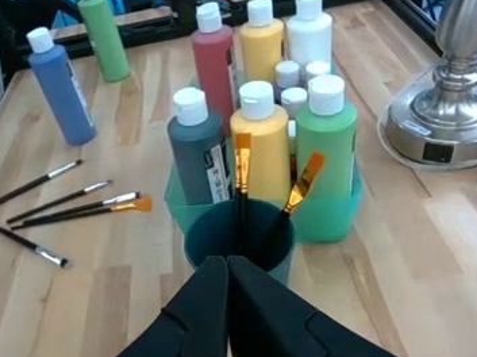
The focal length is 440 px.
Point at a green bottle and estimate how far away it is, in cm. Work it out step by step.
Pixel: (327, 118)
Edge pixels: (327, 75), (327, 198)
Size in pixels = 198 − 75 = 123 px
Real size ≈ 10.7 cm
Depth = focal length × real size / size in pixels = 440 × 10.7 / 123 = 38.3 cm
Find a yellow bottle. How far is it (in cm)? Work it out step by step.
Pixel: (262, 31)
Edge pixels: (241, 40), (281, 40)
Size in pixels = 281 − 241 = 40 px
Real size ≈ 4.6 cm
Depth = focal length × real size / size in pixels = 440 × 4.6 / 40 = 50.6 cm
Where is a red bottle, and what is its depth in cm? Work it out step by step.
Pixel: (214, 35)
Edge pixels: (196, 70), (234, 68)
Size in pixels = √((234 − 196)² + (70 − 68)²) = 38 px
Real size ≈ 4.5 cm
Depth = focal length × real size / size in pixels = 440 × 4.5 / 38 = 52.1 cm
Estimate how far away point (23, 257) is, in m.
0.501
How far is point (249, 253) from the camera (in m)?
0.354
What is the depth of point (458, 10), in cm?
41.4
